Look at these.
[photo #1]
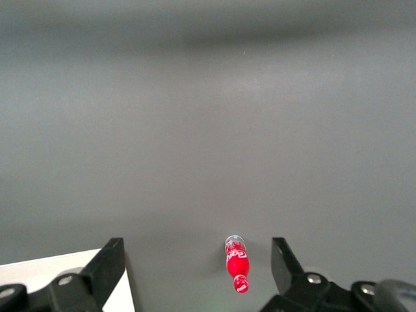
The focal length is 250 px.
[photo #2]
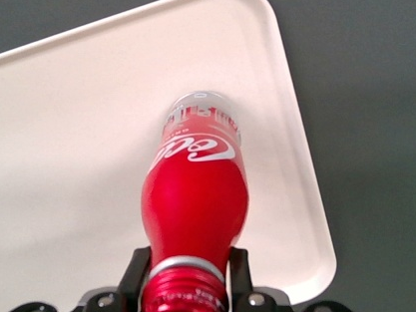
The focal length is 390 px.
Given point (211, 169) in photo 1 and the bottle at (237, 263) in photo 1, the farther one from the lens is point (211, 169) in photo 1.
